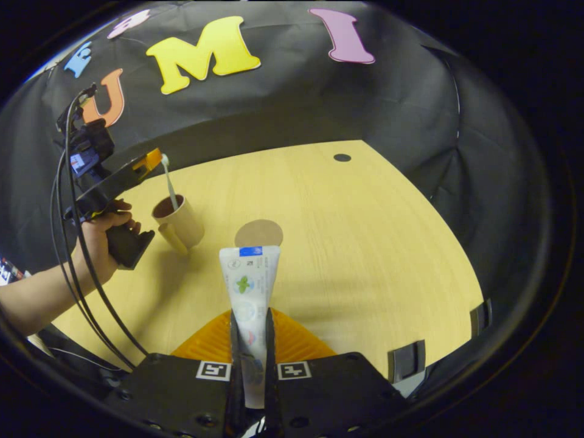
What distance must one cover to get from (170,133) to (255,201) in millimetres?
475

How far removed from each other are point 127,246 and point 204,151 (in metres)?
0.566

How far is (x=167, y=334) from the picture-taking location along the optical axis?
20.4 cm

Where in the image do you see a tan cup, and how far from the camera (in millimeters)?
[182, 224], 303 millimeters

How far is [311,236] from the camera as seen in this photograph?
34.6cm

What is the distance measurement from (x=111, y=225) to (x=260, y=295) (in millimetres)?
191

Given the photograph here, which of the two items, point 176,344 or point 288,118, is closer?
point 176,344

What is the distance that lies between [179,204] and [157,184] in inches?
14.62

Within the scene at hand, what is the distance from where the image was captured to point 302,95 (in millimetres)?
517

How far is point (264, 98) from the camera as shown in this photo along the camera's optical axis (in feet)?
1.700

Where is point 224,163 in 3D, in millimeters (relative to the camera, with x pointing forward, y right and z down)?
(613, -224, -216)

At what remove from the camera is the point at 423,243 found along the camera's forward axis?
12.36 inches

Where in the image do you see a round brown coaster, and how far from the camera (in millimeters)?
(258, 233), 358 millimeters

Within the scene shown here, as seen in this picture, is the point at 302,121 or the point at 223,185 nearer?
the point at 223,185

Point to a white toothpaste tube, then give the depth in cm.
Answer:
[250,286], 12.5 cm

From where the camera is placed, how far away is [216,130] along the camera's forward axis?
57.7cm

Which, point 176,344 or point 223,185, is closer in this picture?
point 176,344

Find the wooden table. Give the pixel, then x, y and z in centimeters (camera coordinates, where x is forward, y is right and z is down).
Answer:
(352, 244), at (32.6, 10.6, 4.8)

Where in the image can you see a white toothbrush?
(171,192)

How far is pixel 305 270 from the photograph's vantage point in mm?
294

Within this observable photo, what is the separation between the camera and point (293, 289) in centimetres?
26.9

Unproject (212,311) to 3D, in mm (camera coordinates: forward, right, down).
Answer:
(243, -112, 157)
